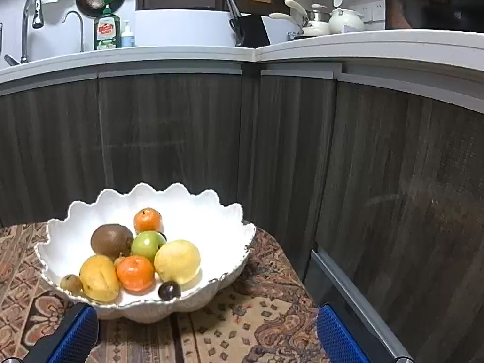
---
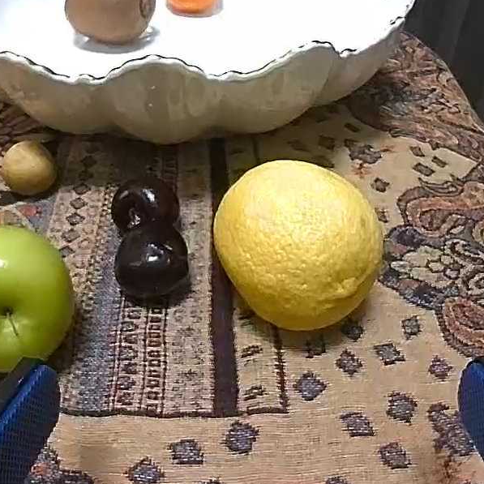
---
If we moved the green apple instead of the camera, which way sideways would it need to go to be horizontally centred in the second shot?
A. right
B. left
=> A. right
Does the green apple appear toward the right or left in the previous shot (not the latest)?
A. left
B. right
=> A. left
